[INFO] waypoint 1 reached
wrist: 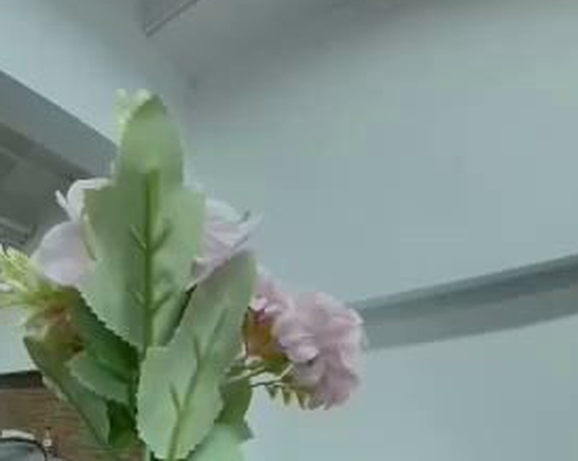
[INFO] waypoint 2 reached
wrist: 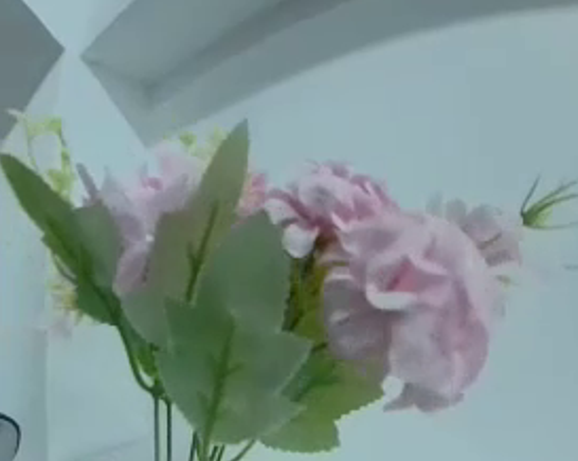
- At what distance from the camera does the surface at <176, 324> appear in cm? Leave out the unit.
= 8.6
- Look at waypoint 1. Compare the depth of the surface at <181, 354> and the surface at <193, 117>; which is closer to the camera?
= surface at <181, 354>
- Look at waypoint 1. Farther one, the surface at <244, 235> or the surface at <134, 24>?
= surface at <134, 24>
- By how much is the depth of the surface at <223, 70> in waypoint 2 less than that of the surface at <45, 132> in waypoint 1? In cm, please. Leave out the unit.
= 46.9
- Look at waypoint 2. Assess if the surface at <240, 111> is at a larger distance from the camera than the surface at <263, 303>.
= yes
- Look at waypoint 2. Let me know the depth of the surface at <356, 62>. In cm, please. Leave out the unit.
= 42.8
